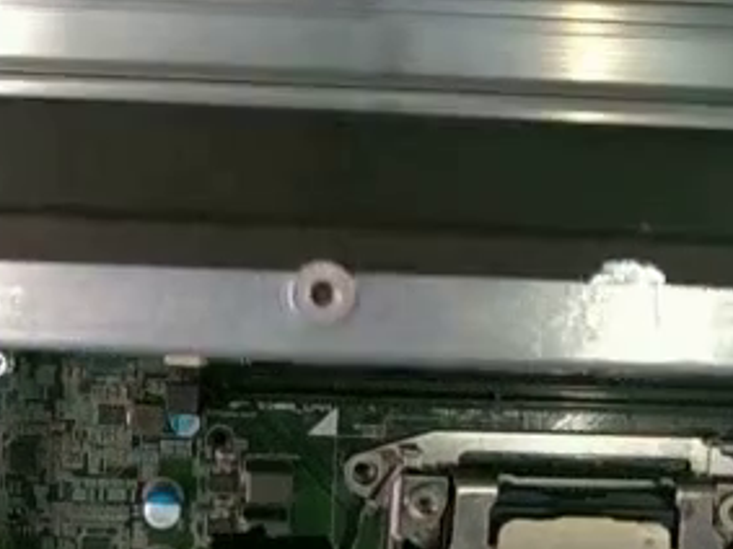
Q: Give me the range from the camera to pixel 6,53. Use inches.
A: Around 9.1 inches.
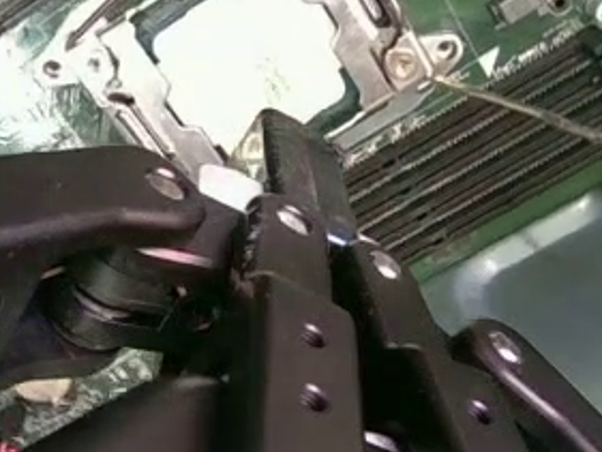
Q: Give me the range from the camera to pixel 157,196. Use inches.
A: Around 4.3 inches.
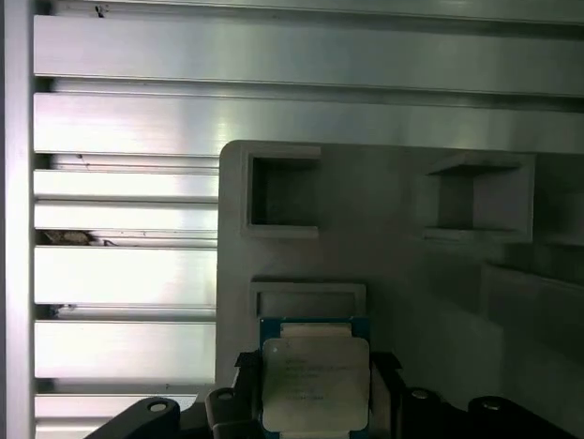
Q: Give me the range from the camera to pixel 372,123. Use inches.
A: Around 7.8 inches.
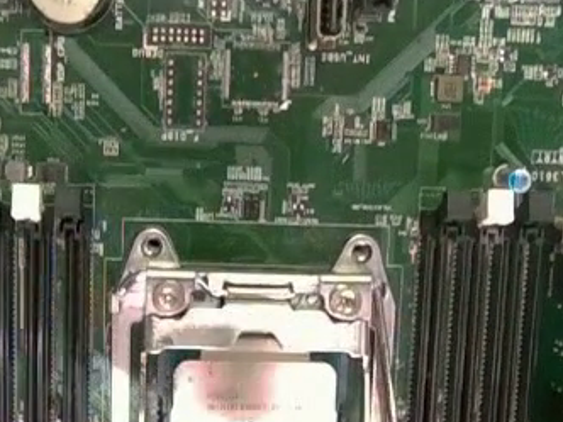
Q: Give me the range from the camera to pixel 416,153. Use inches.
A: Around 7.3 inches.
